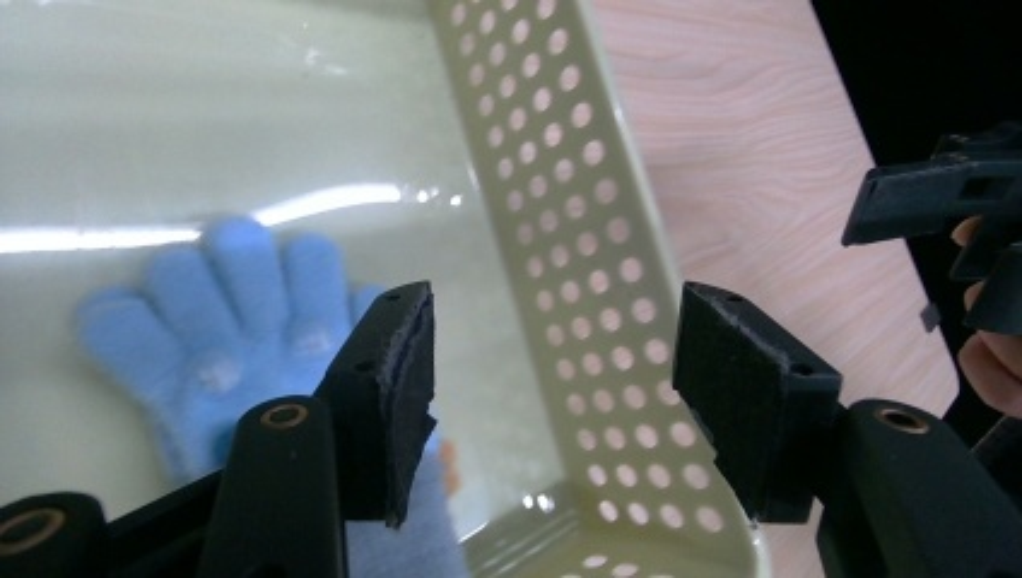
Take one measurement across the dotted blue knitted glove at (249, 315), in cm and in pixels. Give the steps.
Actual size ~ 7.2 cm
Opposite edges: (133, 396), (338, 255)
Size in pixels = sqrt((338 - 133)**2 + (396 - 255)**2) = 249 px
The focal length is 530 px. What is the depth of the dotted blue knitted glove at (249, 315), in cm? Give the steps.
Distance = focal length * actual size / size in pixels = 530 * 7.2 / 249 = 15.3 cm
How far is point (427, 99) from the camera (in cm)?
23.9
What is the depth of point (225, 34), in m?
0.194
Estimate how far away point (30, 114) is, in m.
0.156
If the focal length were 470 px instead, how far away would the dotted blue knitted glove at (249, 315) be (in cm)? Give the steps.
Distance = focal length * actual size / size in pixels = 470 * 7.2 / 249 = 13.6 cm
